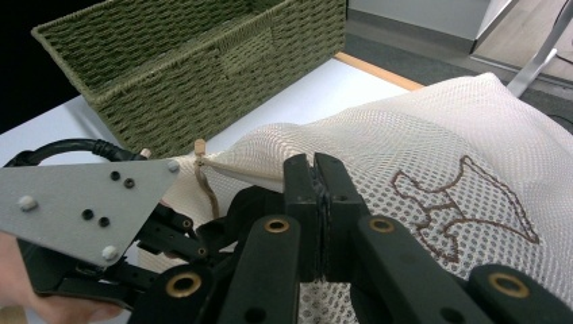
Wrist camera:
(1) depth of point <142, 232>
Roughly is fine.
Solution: About 0.18 metres.
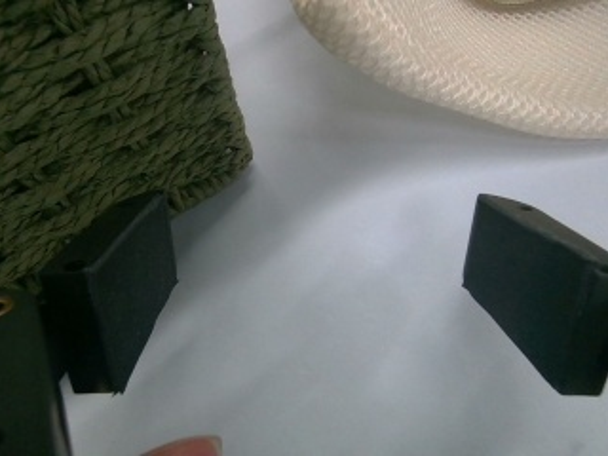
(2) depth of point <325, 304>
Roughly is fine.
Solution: About 0.12 metres.
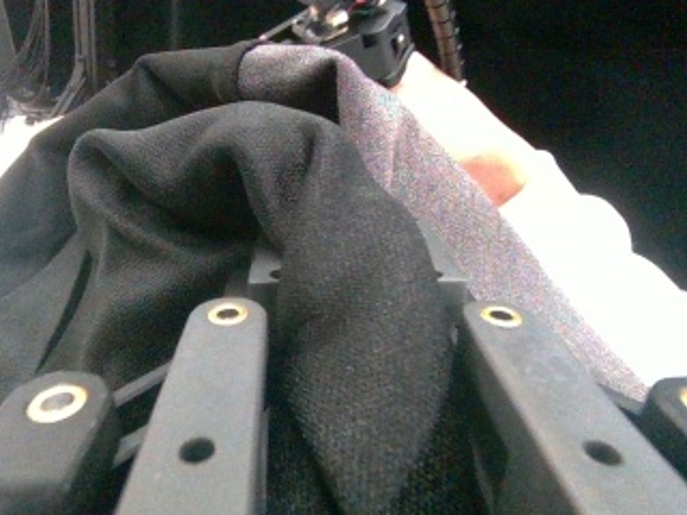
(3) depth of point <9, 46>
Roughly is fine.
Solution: About 1.50 metres.
